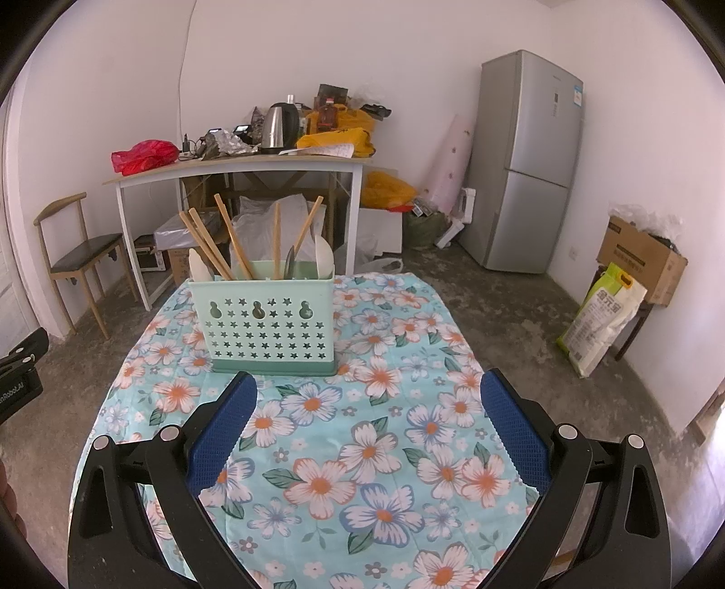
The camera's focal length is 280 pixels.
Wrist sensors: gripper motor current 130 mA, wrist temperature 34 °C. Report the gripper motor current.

The gripper motor current is 130 mA.

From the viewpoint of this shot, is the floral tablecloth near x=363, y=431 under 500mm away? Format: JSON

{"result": true}

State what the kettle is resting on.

The kettle is on the white-legged desk at the back of the room.

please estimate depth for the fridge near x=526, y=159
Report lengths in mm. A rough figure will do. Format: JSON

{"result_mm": 1427}

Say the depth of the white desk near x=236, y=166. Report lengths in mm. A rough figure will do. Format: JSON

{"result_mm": 820}

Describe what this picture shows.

A gripper's two blue-padded fingers reach over a table with a flowered cloth and a mint green utensil holder, in a room with a cluttered desk, a chair and a tall grey fridge.

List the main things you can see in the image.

There is a fridge, a desk, a kettle, a chair, several bags, a cardboard box, a floral tablecloth, a mint green holder with utensils, and gripper fingers.

